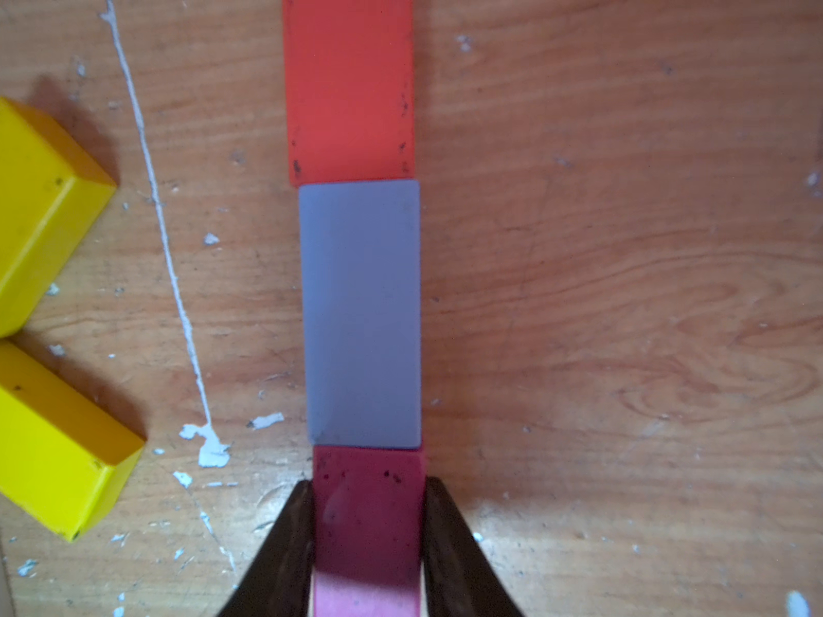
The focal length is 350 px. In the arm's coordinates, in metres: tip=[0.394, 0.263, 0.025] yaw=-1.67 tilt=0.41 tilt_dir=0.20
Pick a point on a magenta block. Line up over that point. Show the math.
Magenta block: at (367, 534)
Spot straight below the gripper: (372, 497)
Error right in the image ≈ 0.001 m
Error up in the image ≈ -0.001 m
Image right, in the arm's axes = (cos(yaw), sin(yaw)) = (cos(-1.67), sin(-1.67)) = (-0.099, -0.995)
Image up, in the arm's axes = (-sin(yaw), cos(yaw)) = (0.995, -0.099)
Move = error right * image right + error up * image up = 0.001 * (-0.099, -0.995) + (-0.001) * (0.995, -0.099) = (-0.001, -0.001) m
New position = tip + move = (0.394, 0.263) + (-0.001, -0.001) = (0.393, 0.262) m
Length of the move = sqrt((-0.001)^2 + (-0.001)^2) = 0.001 m
Lined up before moving (within 0.02 m)? 0.001 < 0.02, so yes
